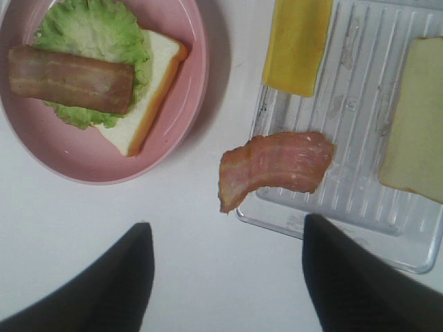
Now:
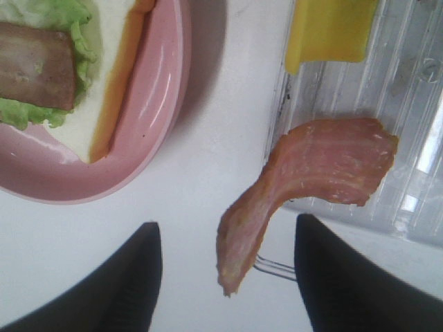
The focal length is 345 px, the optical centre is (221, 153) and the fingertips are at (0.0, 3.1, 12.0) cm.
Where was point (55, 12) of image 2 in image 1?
[126, 54]
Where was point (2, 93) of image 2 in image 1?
[76, 103]
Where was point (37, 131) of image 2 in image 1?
[93, 132]
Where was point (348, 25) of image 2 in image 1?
[301, 74]
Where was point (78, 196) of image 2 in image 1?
[112, 178]
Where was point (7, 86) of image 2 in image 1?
[82, 98]
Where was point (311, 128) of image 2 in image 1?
[279, 137]
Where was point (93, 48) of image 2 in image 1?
[146, 77]
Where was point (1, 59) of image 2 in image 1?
[81, 81]
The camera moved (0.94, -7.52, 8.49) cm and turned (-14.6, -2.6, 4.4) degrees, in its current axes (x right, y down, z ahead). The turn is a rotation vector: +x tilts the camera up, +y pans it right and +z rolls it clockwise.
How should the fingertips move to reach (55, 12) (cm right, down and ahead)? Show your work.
In image 1: (126, 54)
Lens distortion: small
With the camera's turn undone = (126, 54) rotated by (14.6, 2.6, -4.4) degrees = (121, -41)
Disparity in x = 121 - 55 = 66 px
Pixels from centre = 121 - 221 = -100 px
Depth = (focal length * move right - pixels from centre * move ahead) / disparity = (345 * 0.94 - (-100) * 8.49) / 66 = (324.3 - (-849)) / 66 = 1173.3 / 66 = 17.8 cm
Right of the camera: about -8.4 cm
Down from the camera: about -7.1 cm
Offset = (right, down, depth) - fingertips = (-8.4, -7.1, 17.8) - (0.0, 3.1, 12.0) = (-8.4, -10.2, 5.8) cm
Is that point where the fingertips would close? no
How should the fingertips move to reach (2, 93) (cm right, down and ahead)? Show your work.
In image 1: (76, 103)
Lens distortion: small
With the camera's turn undone = (76, 103) rotated by (14.6, 2.6, -4.4) degrees = (78, 21)
Disparity in x = 78 - 2 = 76 px
Pixels from centre = 78 - 221 = -143 px
Depth = (focal length * move right - pixels from centre * move ahead) / disparity = (345 * 0.94 - (-143) * 8.49) / 76 = (324.3 - (-1214.07)) / 76 = 1538.37 / 76 = 20.2 cm
Right of the camera: about -12.7 cm
Down from the camera: about -3.4 cm
Offset = (right, down, depth) - fingertips = (-12.7, -3.4, 20.2) - (0.0, 3.1, 12.0) = (-12.7, -6.5, 8.2) cm
Is that point where the fingertips would close? no
